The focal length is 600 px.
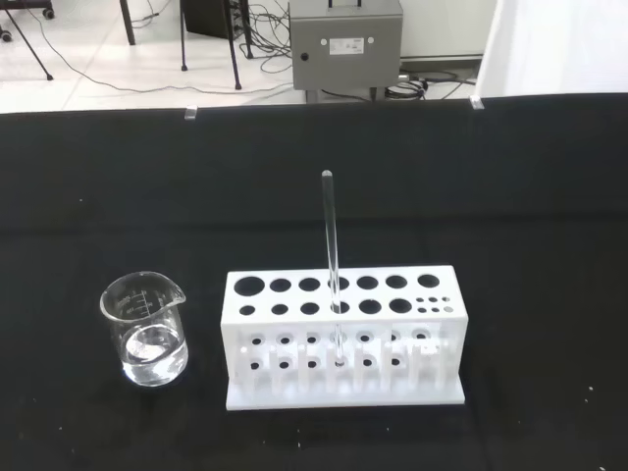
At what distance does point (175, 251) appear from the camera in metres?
0.766

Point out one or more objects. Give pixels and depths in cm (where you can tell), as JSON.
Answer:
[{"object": "glass rod", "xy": [332, 265]}, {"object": "beaker", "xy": [147, 328]}, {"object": "white test tube rack", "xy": [343, 339], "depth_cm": 58.1}]

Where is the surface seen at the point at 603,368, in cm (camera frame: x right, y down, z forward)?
(29.0, 13.4, 61.2)

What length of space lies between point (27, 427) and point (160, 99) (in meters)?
2.363

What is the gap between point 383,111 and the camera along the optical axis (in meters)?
1.044

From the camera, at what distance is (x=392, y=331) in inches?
22.60

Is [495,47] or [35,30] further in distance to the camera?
[35,30]

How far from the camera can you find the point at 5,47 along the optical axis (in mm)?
3246

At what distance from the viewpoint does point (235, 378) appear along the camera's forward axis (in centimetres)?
58.9

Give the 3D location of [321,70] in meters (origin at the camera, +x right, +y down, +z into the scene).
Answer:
(0.019, -0.699, 2.518)

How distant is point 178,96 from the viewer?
2.765 metres

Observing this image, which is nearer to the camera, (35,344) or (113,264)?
(35,344)

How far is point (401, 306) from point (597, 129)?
599 millimetres

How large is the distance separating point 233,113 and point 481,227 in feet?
1.607

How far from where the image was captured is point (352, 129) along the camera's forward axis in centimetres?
99.8

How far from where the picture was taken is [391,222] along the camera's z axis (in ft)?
2.631

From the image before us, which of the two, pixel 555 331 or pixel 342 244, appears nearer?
pixel 555 331

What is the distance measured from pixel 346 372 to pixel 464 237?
27.1cm
